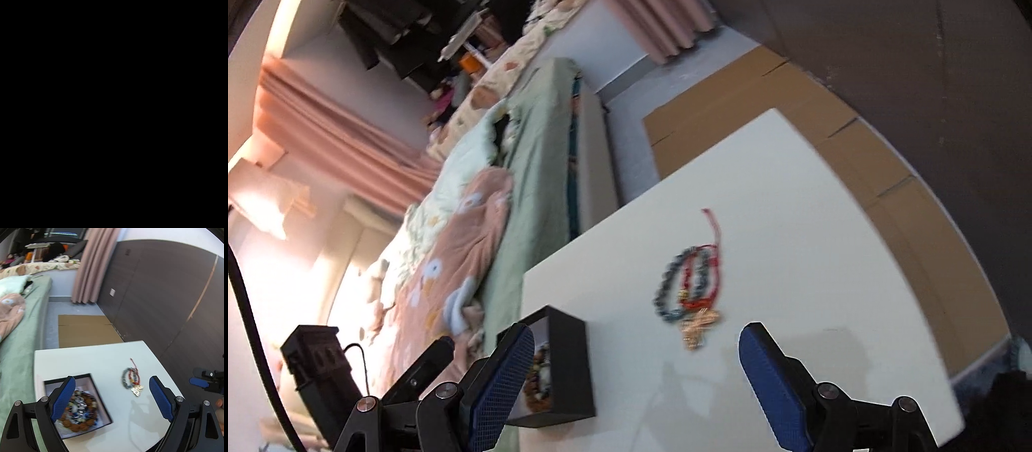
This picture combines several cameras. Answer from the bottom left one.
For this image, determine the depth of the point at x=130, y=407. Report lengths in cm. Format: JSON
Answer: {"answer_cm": 23.3}
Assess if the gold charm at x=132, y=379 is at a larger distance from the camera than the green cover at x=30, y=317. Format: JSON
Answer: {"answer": false}
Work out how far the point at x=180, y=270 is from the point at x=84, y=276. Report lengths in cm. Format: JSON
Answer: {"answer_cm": 122.5}
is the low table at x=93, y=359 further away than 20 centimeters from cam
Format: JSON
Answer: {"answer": true}
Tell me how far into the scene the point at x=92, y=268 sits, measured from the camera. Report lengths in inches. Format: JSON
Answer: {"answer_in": 48.4}
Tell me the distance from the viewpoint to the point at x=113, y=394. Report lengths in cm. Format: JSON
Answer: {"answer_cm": 25.1}
